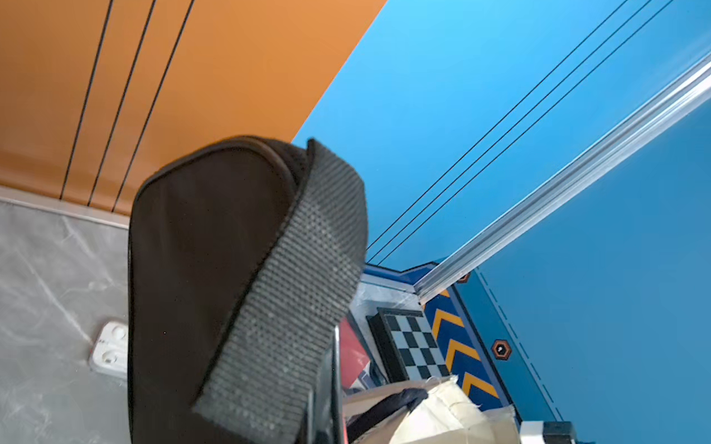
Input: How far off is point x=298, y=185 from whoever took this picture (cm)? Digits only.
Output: 8.9
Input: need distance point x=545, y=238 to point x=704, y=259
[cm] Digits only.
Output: 25.4
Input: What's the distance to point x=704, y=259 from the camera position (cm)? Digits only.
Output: 73.0
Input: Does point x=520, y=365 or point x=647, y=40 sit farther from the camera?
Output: point x=520, y=365
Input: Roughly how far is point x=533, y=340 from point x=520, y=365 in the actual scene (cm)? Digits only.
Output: 6.1
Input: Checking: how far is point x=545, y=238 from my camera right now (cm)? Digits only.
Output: 91.5
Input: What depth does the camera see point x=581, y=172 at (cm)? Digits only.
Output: 87.0
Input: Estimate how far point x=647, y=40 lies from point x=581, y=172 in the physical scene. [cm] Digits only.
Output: 25.1
